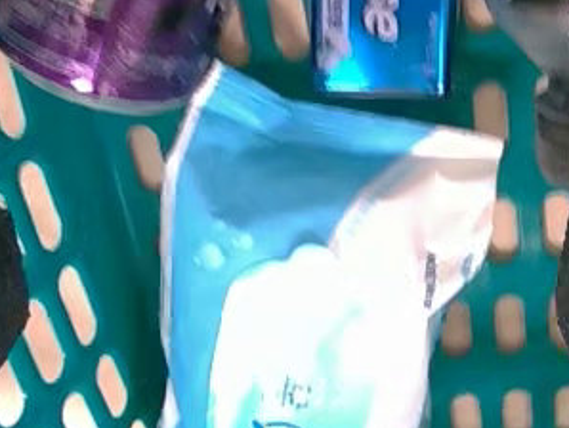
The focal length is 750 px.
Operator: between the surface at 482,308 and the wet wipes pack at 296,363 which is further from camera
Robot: the surface at 482,308
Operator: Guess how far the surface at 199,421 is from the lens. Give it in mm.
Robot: about 218 mm
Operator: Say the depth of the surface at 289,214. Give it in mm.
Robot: about 191 mm
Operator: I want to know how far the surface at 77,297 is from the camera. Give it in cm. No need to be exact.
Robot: about 23 cm
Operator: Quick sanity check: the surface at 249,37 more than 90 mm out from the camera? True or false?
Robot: true
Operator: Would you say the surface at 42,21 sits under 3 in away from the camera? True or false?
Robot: false
